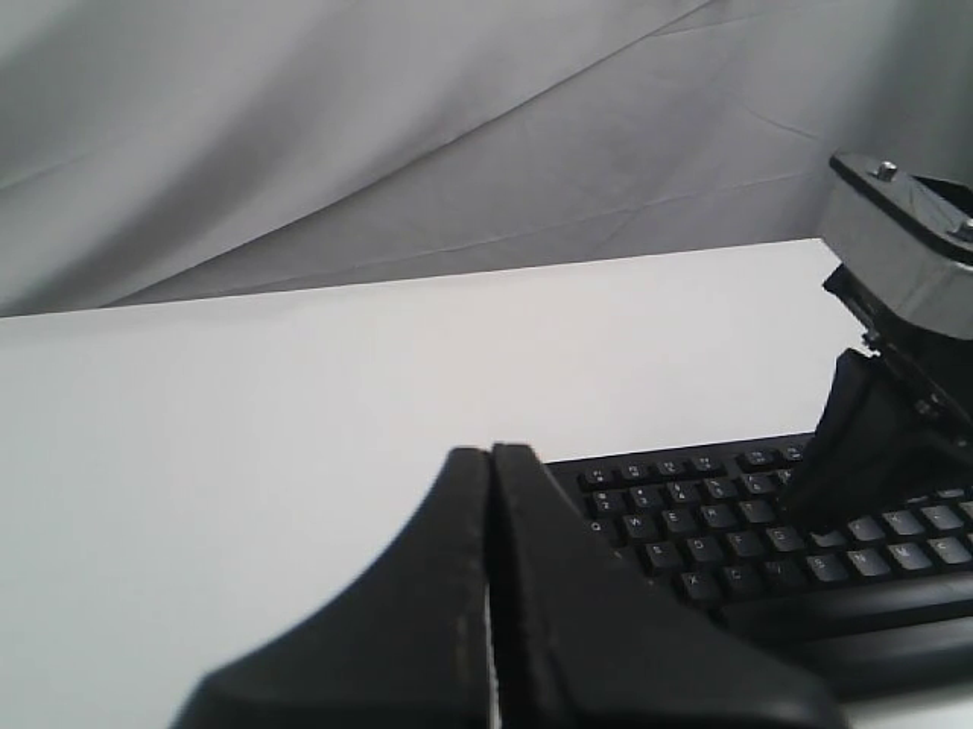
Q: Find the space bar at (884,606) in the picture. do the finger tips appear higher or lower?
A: higher
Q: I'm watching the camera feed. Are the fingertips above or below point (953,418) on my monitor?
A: below
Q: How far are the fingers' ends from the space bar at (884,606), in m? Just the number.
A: 0.277
